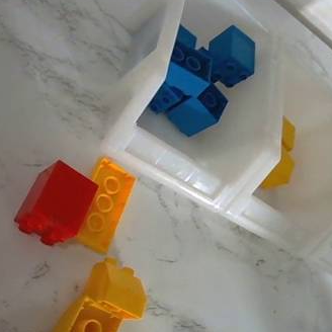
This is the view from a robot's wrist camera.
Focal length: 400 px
Compared with the jaws, the yellow brick at 107,203 is off to the left.
The photo places the yellow brick at 107,203 at a depth of 11.3 inches.
